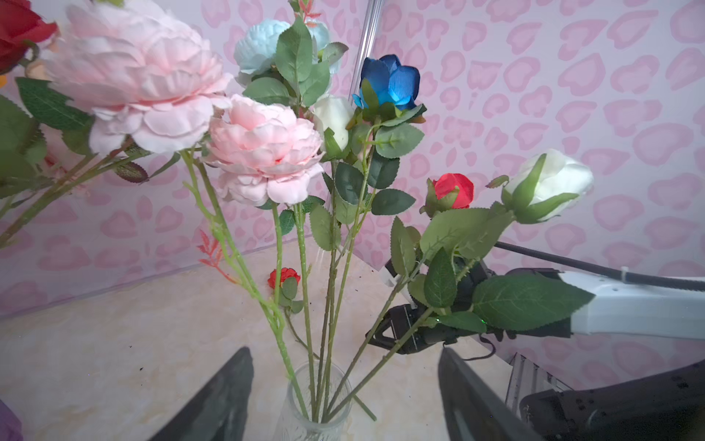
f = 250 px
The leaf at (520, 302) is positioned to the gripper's right.
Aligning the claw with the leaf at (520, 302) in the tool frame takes 132 mm right and 44 mm down.
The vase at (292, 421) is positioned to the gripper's left.
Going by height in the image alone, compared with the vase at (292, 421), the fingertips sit higher.
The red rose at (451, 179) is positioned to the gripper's right.
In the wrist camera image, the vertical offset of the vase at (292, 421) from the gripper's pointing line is 177 mm down.
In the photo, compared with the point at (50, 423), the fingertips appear higher.
